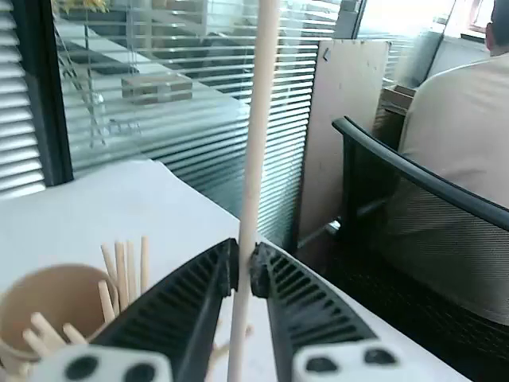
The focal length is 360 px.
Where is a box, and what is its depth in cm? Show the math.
Pixel: (141, 89)
Endpoints: (156, 76), (157, 103)
Apparent size = sqrt((157 - 156)^2 + (103 - 76)^2) = 27 px
True size ≈ 5.5 cm
Distance from the camera = focal length * true size / apparent size = 360 * 5.5 / 27 = 73.3 cm
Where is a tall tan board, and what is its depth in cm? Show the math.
Pixel: (351, 65)
Endpoints: (321, 226), (355, 41)
Apparent size = sqrt((355 - 321)^2 + (226 - 41)^2) = 188 px
True size ≈ 67.5 cm
Distance from the camera = focal length * true size / apparent size = 360 * 67.5 / 188 = 129.3 cm
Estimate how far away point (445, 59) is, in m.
1.885
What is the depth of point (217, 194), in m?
1.008
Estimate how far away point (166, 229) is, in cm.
58.1
